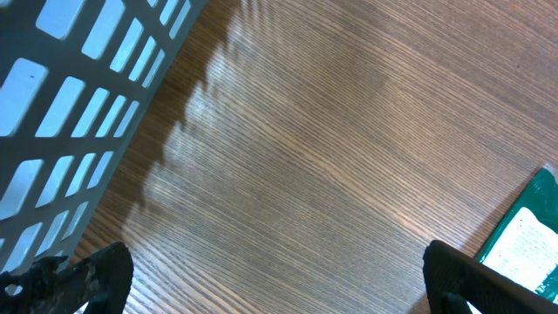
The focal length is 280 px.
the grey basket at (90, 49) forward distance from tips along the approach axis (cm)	6.9
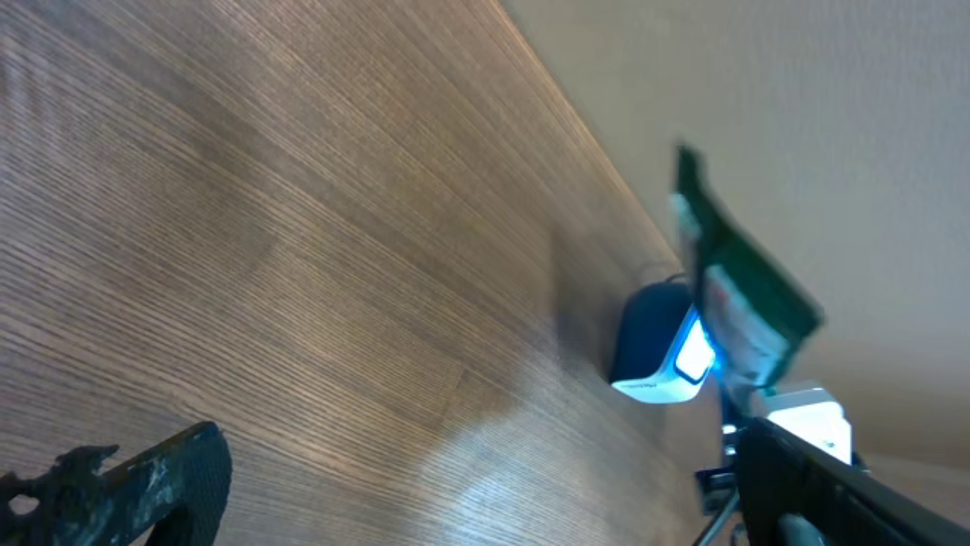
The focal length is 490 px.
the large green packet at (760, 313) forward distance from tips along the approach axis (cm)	15.7
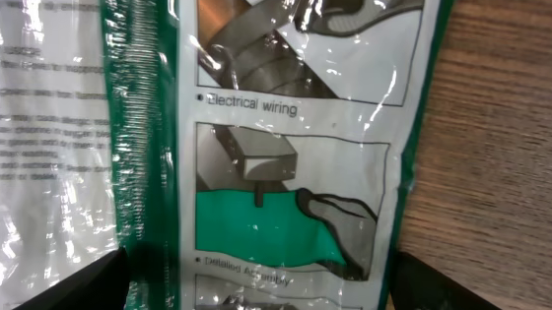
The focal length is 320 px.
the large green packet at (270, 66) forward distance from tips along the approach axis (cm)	0.6
